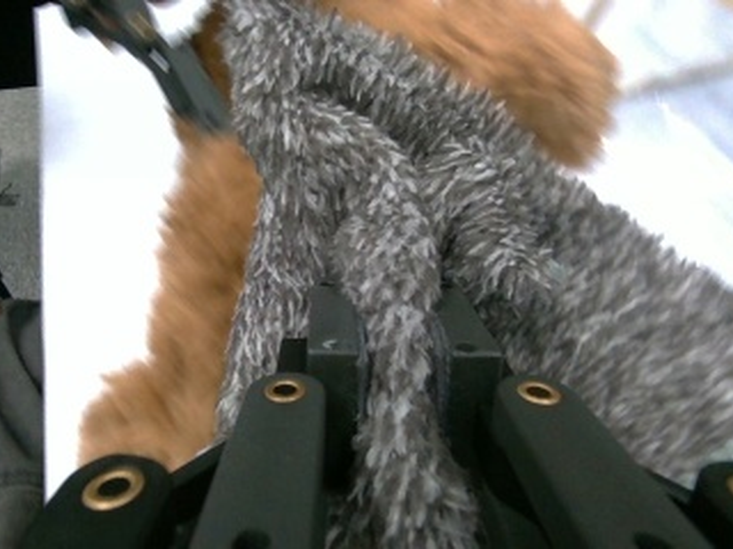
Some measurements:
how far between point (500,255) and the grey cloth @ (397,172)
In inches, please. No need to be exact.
1 in
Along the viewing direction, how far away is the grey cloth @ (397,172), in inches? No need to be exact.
4 in
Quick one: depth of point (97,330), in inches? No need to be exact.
10 in
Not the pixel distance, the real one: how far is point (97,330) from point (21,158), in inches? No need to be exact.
52 in
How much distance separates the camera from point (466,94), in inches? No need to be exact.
5 in
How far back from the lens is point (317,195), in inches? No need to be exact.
4 in
